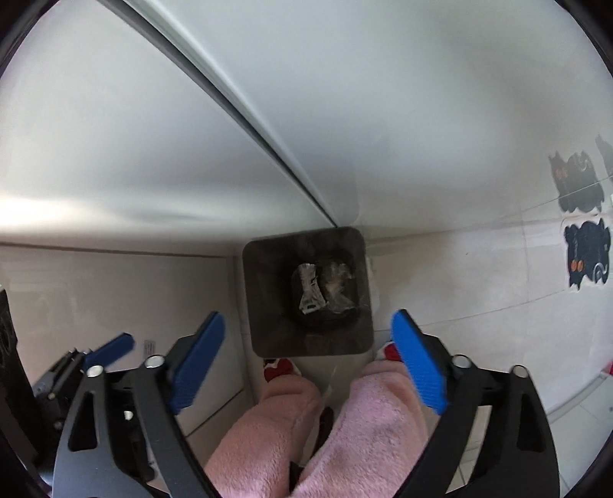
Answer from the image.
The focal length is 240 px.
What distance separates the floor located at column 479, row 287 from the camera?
0.577 m

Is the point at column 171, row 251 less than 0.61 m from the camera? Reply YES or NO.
YES

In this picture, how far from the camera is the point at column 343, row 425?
0.337 m

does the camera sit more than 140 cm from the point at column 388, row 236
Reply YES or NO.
NO

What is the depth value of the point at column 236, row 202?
0.193 m

